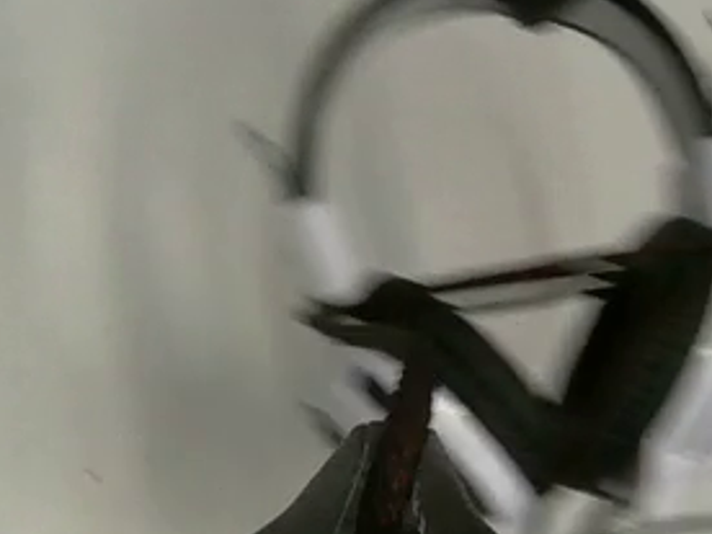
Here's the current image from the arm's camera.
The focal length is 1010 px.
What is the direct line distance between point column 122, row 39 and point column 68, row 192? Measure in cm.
Looks like 8.8 centimeters.

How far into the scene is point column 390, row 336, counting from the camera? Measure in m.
0.317 meters or so.

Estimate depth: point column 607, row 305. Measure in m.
That's 0.346 meters.

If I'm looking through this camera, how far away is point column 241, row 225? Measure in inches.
20.1 inches, roughly.

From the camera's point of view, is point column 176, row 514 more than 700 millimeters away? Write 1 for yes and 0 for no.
0

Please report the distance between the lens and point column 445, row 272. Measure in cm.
Approximately 55.4 centimeters.

